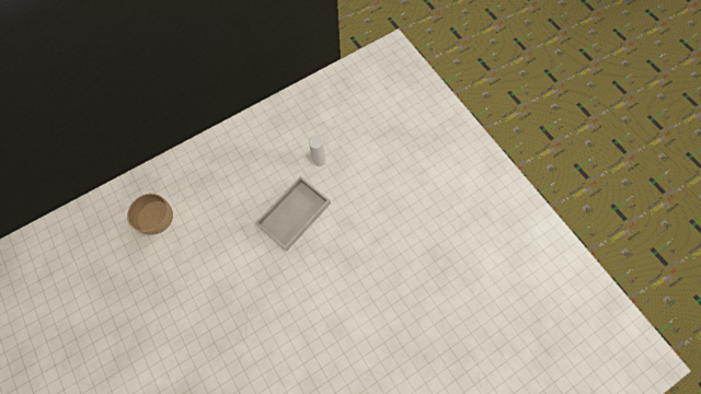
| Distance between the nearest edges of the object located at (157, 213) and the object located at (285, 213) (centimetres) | 15 centimetres |
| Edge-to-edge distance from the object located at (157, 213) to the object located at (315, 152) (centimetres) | 26 centimetres |
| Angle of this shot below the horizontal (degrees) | 69 degrees |
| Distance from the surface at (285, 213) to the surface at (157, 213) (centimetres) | 23 centimetres |
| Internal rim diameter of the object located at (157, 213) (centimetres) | 6 centimetres |
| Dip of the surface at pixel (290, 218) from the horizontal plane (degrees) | 0 degrees |
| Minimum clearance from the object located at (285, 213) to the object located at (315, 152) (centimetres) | 4 centimetres |
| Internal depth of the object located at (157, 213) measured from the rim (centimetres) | 3 centimetres |
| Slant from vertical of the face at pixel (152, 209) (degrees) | 89 degrees |
